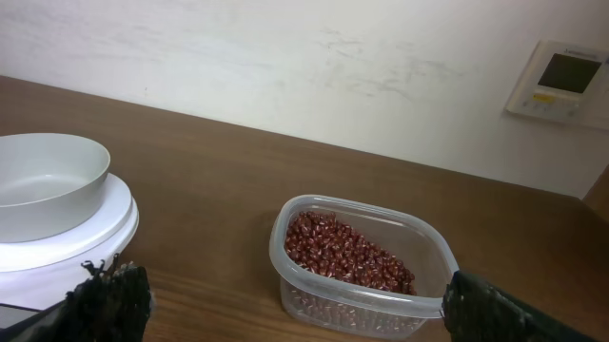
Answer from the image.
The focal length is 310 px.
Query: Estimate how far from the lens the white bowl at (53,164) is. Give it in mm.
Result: Maybe 311 millimetres.
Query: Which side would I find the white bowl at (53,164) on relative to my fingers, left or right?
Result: Looks like left.
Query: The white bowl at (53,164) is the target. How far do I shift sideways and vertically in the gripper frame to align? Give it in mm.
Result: It's 254 millimetres left and 53 millimetres down in the gripper's frame.
